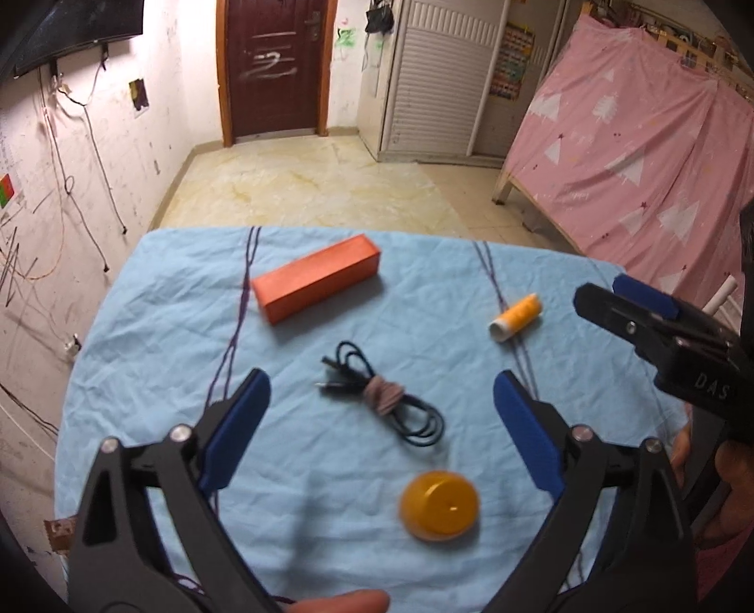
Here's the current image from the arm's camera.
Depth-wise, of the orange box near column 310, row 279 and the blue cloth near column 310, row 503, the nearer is the blue cloth.
